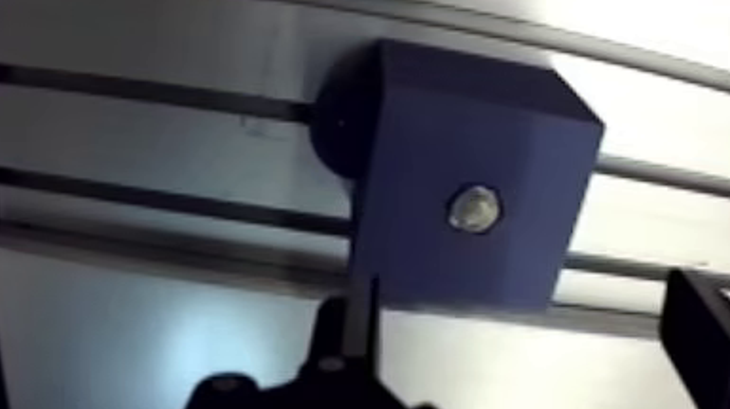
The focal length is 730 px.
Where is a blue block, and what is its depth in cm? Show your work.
Pixel: (484, 124)
Endpoints: (362, 167), (578, 204)
Span in pixels = √((578 − 362)² + (204 − 167)²) = 219 px
Real span ≈ 7.5 cm
Distance from the camera = focal length × real span / span in pixels = 730 × 7.5 / 219 = 25.0 cm
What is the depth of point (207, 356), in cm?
33.8
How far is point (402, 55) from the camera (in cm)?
26.6
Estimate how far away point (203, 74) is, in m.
0.289
